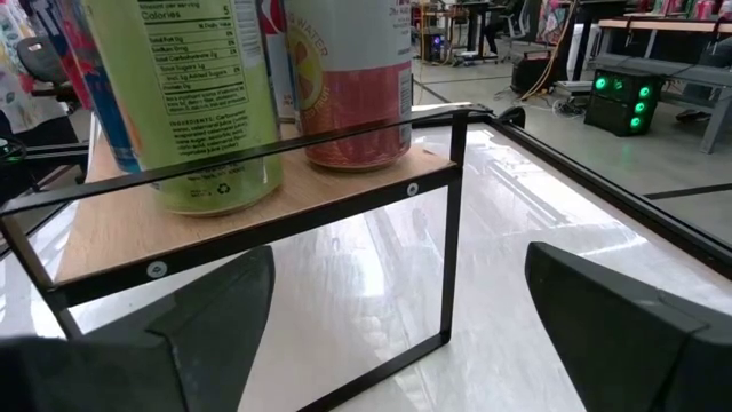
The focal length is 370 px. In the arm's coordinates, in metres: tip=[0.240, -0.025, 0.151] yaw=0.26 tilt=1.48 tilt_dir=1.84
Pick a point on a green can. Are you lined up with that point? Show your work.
Green can: at (188, 97)
Where the gripper would land if it went straight down: below the image
Gap right in the image ≈ -0.079 m
Gap up in the image ≈ 0.060 m
Image right, in the arm's axes = (cos(yaw), sin(yaw)) = (cos(0.26), sin(0.26)) = (0.966, 0.257)
Image up, in the arm's axes = (-sin(yaw), cos(yaw)) = (-0.257, 0.966)
Move = gap right × image right + gap up × image up = -0.079 × (0.966, 0.257) + 0.060 × (-0.257, 0.966) = (-0.092, 0.038) m
New position = tip + move = (0.240, -0.025) + (-0.092, 0.038) = (0.148, 0.013) m
Length of the move = √((-0.092)² + 0.038²) = 0.100 m
Lined up (within 0.02 m)? 0.100 ≥ 0.02, so no
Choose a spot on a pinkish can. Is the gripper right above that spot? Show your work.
Pinkish can: at (348, 79)
Where the gripper would land if it went straight down: below the image
Gap right in the image ≈ -0.017 m
Gap up in the image ≈ 0.100 m
Image right, in the arm's axes = (cos(yaw), sin(yaw)) = (cos(0.26), sin(0.26)) = (0.966, 0.257)
Image up, in the arm's axes = (-sin(yaw), cos(yaw)) = (-0.257, 0.966)
Move = gap right × image right + gap up × image up = -0.017 × (0.966, 0.257) + 0.100 × (-0.257, 0.966) = (-0.042, 0.092) m
New position = tip + move = (0.240, -0.025) + (-0.042, 0.092) = (0.198, 0.067) m
Length of the move = √((-0.042)² + 0.092²) = 0.101 m
Lined up (within 0.02 m)? 0.101 ≥ 0.02, so no
